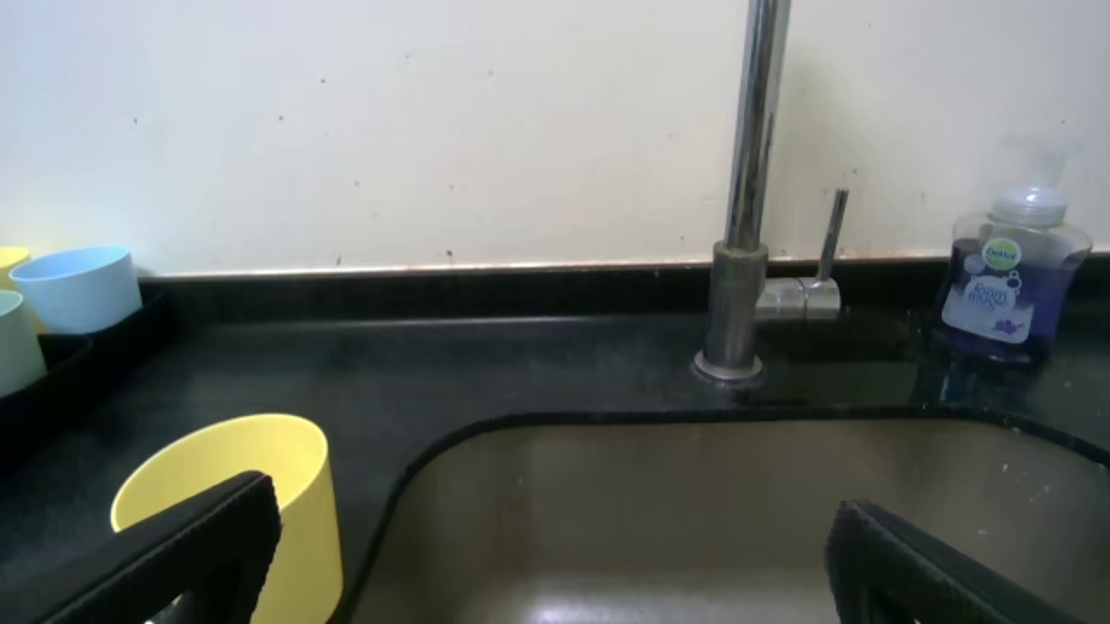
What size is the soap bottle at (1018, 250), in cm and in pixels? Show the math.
Actual size ~ 12.7 cm
Edge pixels: (992, 357), (1035, 185)
Size in the image = sqrt((1035 - 992)**2 + (357 - 185)**2) = 177 px
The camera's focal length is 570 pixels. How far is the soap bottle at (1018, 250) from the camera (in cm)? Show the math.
Depth = focal length * actual size / size in the image = 570 * 12.7 / 177 = 40.9 cm
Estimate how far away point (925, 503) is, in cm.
34.9
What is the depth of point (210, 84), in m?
0.442
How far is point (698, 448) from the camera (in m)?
0.365
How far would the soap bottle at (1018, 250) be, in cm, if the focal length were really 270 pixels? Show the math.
Depth = focal length * actual size / size in the image = 270 * 12.7 / 177 = 19.4 cm
